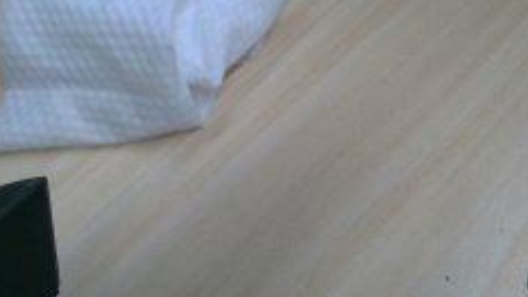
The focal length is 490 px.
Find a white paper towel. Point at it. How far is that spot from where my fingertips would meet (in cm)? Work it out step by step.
Where the fingertips would meet: at (291, 193), depth ≈ 11.4 cm
White paper towel: at (123, 32), depth ≈ 14.4 cm
Ahead = object depth − fingertip depth = 14.4 − 11.4 = 3.0 cm
Right of the fingertips ≈ -4.7 cm
Down from the fingertips ≈ -4.5 cm
Distance = √(ahead² + right² + down²) = √(3.0² + (-4.7)² + (-4.5)²) = 7.2 cm
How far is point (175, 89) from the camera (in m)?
0.148
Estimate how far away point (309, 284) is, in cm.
14.0
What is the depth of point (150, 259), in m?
0.142
